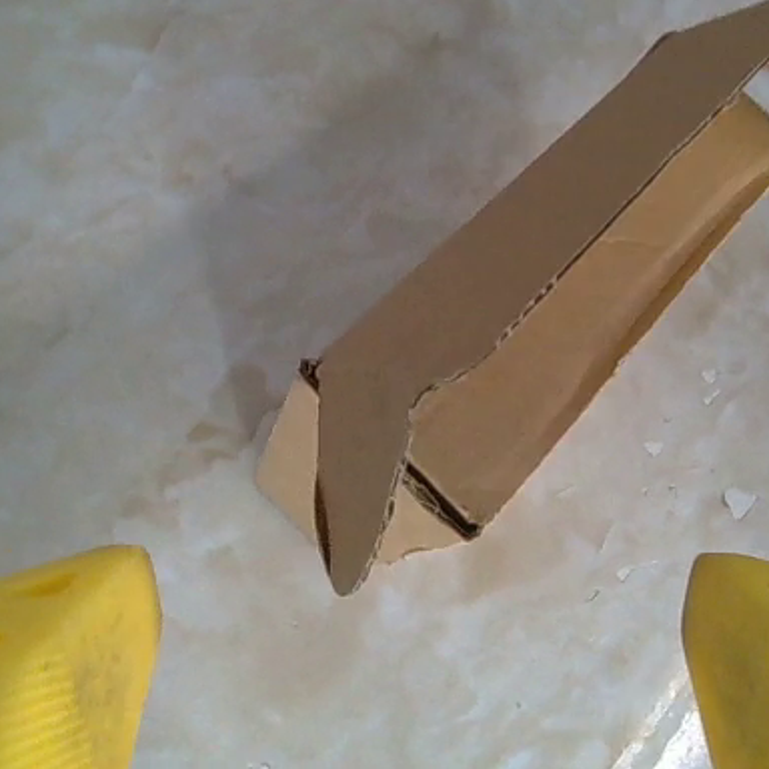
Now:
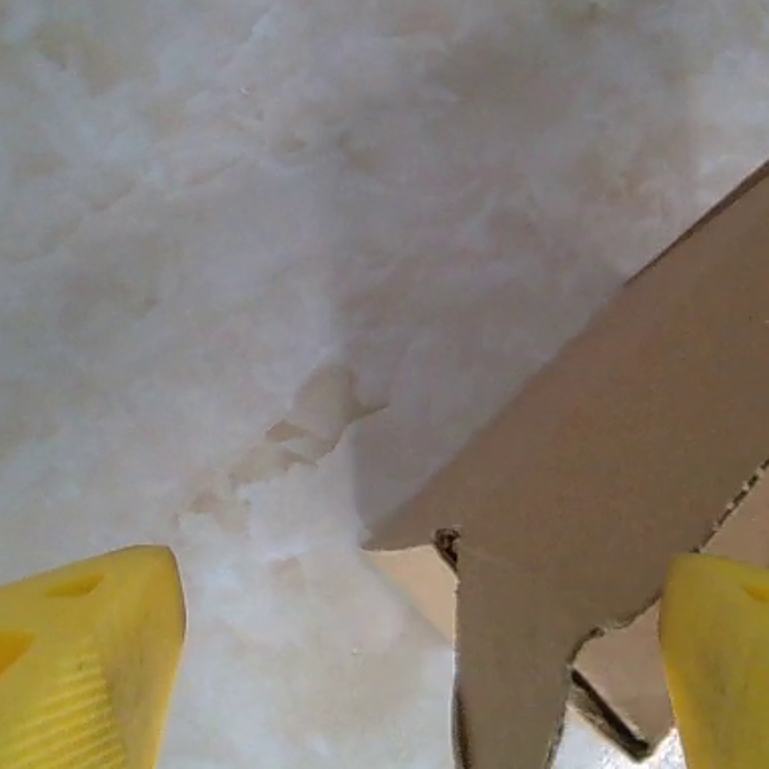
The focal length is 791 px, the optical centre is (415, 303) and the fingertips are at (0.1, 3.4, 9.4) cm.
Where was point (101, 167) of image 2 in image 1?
[1, 218]
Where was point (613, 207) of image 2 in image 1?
[476, 199]
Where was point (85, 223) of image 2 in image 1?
out of view
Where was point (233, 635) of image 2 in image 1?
[176, 626]
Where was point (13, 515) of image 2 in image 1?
out of view
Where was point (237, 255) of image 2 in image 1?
[140, 280]
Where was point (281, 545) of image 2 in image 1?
[213, 535]
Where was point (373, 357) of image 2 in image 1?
[278, 354]
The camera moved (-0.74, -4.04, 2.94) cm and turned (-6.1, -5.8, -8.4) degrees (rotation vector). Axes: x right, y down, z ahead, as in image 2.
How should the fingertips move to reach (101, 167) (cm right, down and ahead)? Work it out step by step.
Same point in image 1: (1, 218)
Lens distortion: small
Corrected for the turn = (1, 218) rotated by (6.1, 5.8, 8.4) degrees = (113, 85)
Shift in y = 85 − 167 = -82 px
Pixels from centre = 85 − 303 = -218 px
Depth = (focal length × move down − pixels from centre × move ahead) ÷ shift = (791 × (-4.04) − (-218) × 2.94) ÷ (-82) = (-3195.64 − (-640.92)) ÷ (-82) = -2554.72 ÷ (-82) = 31.2 cm
Right of the camera = (x − centre x) × depth ÷ focal length = (101 − 415) × 31.2 ÷ 791 = -12.4 cm
Down from the camera = (y − centre y) × depth ÷ focal length = (167 − 303) × 31.2 ÷ 791 = -5.4 cm
Offset = (right, down, depth) − fingertips = (-12.4, -5.4, 31.2) − (0.1, 3.4, 9.4) = (-12.5, -8.8, 21.8) cm
Between the fingers? no
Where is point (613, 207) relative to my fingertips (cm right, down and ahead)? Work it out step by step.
Same point in image 1: (476, 199)
Lens distortion: small
Corrected for the turn = (476, 199) rotated by (6.1, 5.8, 8.4) degrees = (581, 126)
Shift in y = 126 − 207 = -81 px
Pixels from centre = 126 − 303 = -177 px
Depth = (focal length × move down − pixels from centre × move ahead) ÷ shift = (791 × (-4.04) − (-177) × 2.94) ÷ (-81) = (-3195.64 − (-520.38)) ÷ (-81) = -2675.26 ÷ (-81) = 33.0 cm
Right of the camera = (x − centre x) × depth ÷ focal length = (613 − 415) × 33.0 ÷ 791 = 8.3 cm
Down from the camera = (y − centre y) × depth ÷ focal length = (207 − 303) × 33.0 ÷ 791 = -4.0 cm
Offset = (right, down, depth) − fingertips = (8.3, -4.0, 33.0) − (0.1, 3.4, 9.4) = (8.2, -7.4, 23.6) cm
Between the fingers? no
